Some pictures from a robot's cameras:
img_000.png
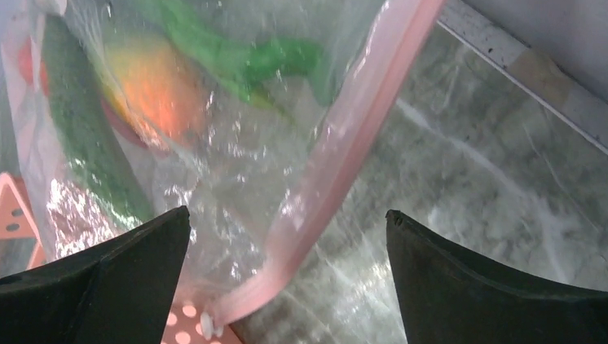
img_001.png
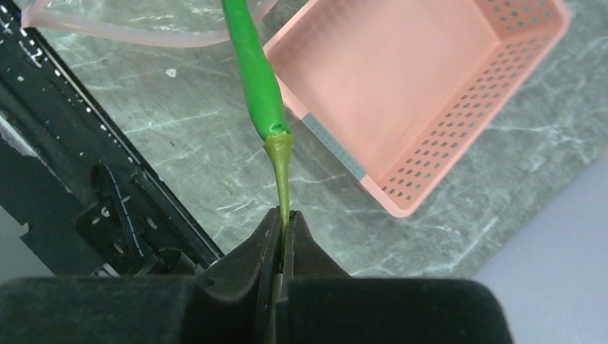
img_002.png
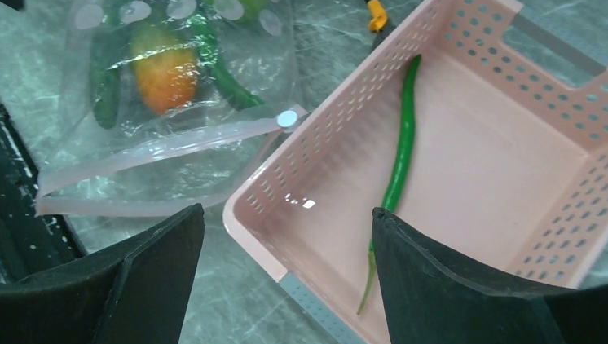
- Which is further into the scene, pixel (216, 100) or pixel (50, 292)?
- pixel (216, 100)
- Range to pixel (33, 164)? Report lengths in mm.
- 351 millimetres
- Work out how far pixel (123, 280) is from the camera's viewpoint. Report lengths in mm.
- 83 millimetres
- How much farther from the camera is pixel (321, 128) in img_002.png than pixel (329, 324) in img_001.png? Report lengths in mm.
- 258 millimetres
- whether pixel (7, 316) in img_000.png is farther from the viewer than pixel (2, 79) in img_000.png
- no
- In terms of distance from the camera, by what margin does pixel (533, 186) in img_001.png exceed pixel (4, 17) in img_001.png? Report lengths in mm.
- 201 millimetres
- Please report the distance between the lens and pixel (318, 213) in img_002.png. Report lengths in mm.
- 328 millimetres
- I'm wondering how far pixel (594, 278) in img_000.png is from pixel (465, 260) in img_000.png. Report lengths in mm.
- 90 millimetres
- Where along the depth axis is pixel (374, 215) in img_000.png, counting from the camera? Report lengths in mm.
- 185 millimetres
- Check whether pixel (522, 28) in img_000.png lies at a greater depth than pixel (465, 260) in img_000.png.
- yes
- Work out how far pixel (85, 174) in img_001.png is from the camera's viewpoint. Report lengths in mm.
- 333 millimetres
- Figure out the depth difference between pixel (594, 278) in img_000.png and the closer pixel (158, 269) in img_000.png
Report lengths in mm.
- 22 millimetres
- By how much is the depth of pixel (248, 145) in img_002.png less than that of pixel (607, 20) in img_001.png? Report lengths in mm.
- 159 millimetres
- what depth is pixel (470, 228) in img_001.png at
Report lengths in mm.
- 478 millimetres
